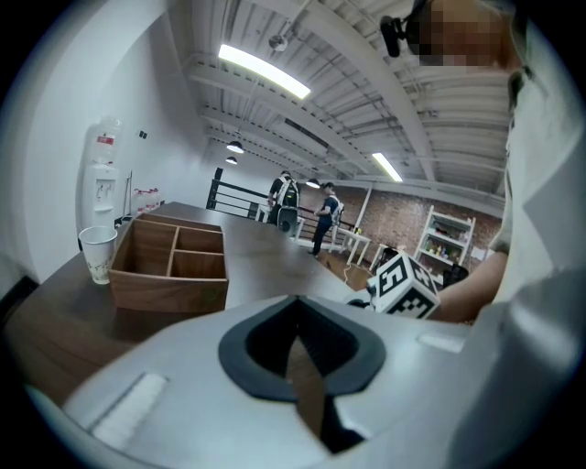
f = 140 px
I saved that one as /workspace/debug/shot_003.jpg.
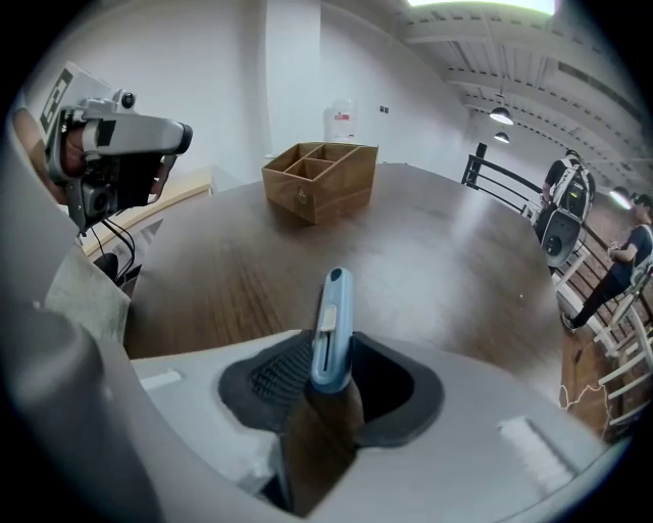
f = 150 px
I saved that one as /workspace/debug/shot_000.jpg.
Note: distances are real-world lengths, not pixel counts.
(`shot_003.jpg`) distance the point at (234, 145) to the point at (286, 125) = 4 feet
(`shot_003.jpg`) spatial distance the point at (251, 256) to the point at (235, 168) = 17 feet
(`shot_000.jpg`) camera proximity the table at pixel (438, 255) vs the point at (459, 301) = The point at (459, 301)
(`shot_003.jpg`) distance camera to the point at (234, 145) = 10 feet
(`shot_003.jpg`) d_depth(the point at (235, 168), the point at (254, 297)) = 14 feet
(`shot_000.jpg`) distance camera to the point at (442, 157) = 9 feet
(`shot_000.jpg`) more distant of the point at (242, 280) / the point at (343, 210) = The point at (343, 210)
